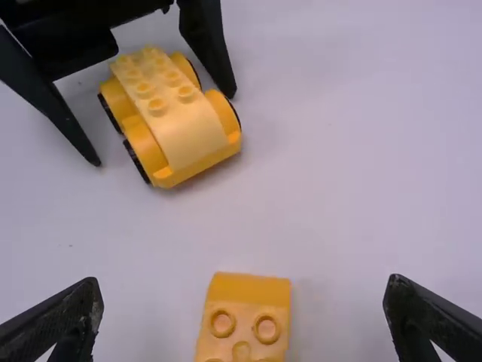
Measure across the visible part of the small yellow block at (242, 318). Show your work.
Actual span: about 3.2 cm
Edges: (202, 316), (290, 321)
Span in the image = sqrt((290 - 202)^2 + (321 - 316)^2) = 88 px
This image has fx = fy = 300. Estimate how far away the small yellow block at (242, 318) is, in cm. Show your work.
Depth = focal length * actual span / span in the image = 300 * 3.2 / 88 = 10.9 cm
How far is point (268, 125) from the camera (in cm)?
19.2
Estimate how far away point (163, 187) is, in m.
0.155
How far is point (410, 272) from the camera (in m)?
0.134
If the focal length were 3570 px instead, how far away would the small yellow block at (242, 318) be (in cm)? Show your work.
Depth = focal length * actual span / span in the image = 3570 * 3.2 / 88 = 129.8 cm
